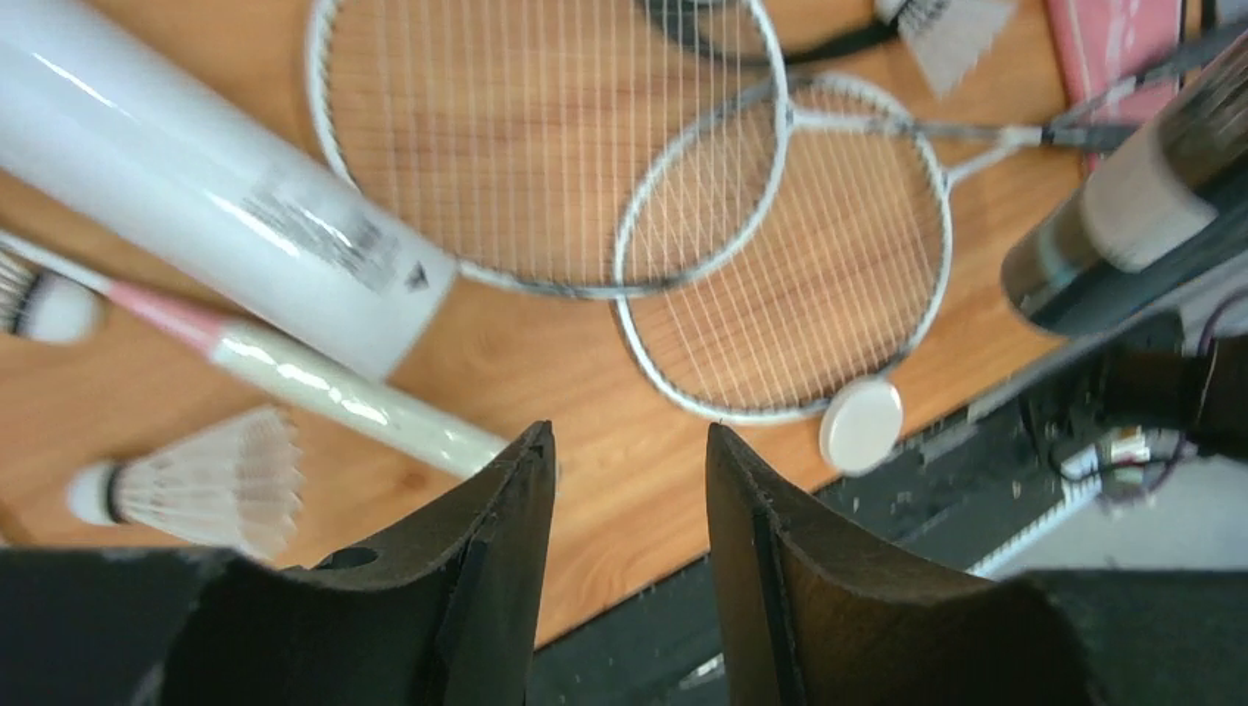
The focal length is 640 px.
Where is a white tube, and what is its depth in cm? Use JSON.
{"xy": [122, 138], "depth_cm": 21.2}
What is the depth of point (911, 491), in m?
0.445
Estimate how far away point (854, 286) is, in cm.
41.6
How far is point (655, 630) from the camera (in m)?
0.373
